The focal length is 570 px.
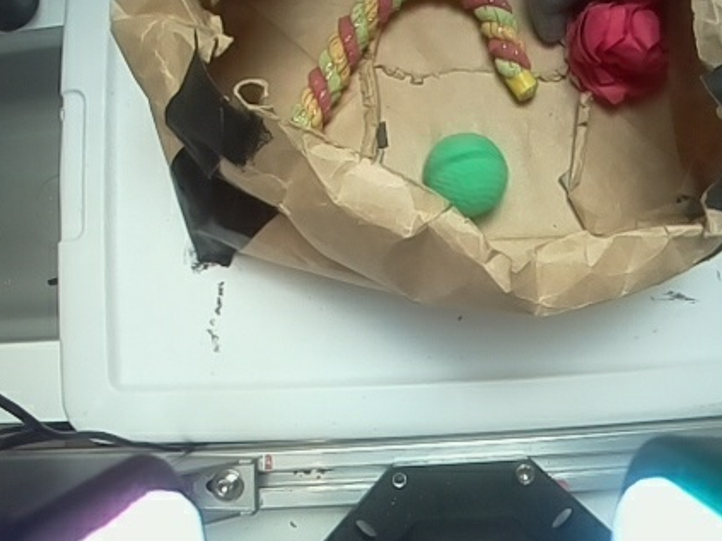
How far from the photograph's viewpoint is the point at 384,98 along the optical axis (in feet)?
0.962

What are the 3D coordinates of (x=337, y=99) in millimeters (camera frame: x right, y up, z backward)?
(-12, 87, -290)

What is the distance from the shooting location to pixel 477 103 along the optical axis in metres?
0.290

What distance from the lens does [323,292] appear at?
0.934ft

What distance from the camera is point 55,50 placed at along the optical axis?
0.318 meters

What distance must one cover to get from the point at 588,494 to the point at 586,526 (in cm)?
2.6

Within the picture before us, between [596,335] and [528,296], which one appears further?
[596,335]

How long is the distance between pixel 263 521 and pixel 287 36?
24.7 cm

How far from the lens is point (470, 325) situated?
0.276 m

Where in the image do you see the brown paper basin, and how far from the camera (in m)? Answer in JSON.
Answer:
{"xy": [434, 239], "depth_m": 0.172}

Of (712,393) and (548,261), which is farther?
(712,393)

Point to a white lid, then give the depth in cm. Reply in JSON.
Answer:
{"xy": [434, 359], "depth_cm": 27.6}

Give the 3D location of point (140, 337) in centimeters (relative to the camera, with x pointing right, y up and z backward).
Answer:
(-11.3, -3.4, -29.1)

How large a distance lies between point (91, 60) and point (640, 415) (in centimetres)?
34.2

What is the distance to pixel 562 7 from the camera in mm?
268

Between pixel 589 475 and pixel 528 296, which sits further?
pixel 589 475

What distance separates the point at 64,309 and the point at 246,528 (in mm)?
147

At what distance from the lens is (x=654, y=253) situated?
0.173 metres

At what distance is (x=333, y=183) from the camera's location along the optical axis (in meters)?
0.174
